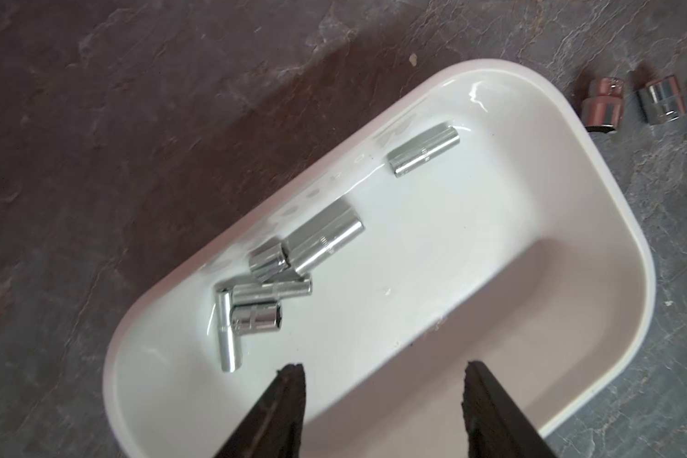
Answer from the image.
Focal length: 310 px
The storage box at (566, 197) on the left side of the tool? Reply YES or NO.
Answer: NO
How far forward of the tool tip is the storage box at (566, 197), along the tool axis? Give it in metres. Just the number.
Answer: 0.099
